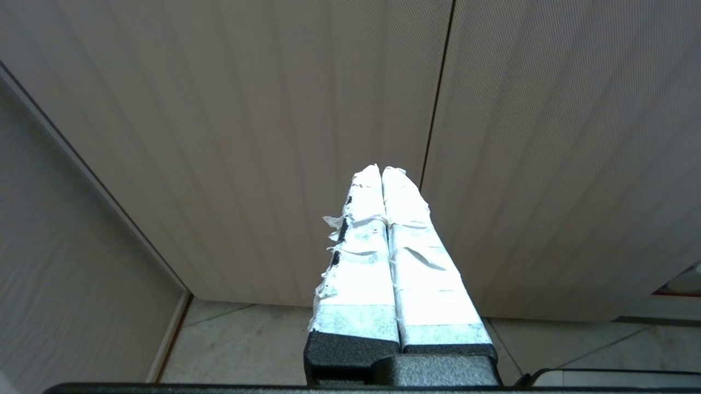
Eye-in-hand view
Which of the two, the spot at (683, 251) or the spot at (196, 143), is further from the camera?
Farther: the spot at (683, 251)
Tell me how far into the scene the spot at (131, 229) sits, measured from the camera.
The camera is 61.0 cm from the spot at (131, 229).
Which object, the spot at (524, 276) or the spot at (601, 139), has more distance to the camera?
My answer is the spot at (524, 276).
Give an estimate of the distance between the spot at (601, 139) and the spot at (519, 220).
Looks like 14.5 cm.
